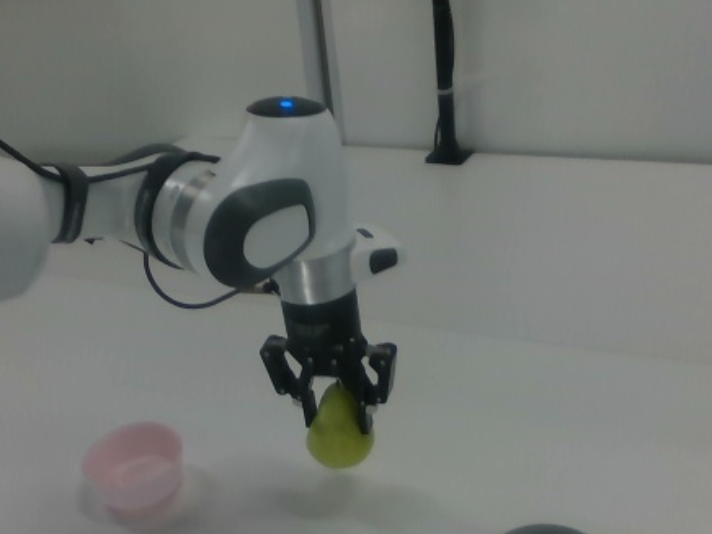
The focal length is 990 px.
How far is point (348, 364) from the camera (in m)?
0.986
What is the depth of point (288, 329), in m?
0.963
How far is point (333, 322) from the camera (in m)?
0.939
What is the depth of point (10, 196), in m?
0.655
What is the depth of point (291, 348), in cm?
99.8
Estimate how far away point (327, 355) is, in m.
0.987
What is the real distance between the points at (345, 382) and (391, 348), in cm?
5.8
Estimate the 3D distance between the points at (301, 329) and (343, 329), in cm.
4.1
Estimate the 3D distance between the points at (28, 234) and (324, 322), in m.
0.342
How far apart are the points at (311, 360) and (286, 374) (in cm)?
6.6
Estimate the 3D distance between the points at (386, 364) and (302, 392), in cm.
10.4
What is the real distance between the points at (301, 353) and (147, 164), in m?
0.249
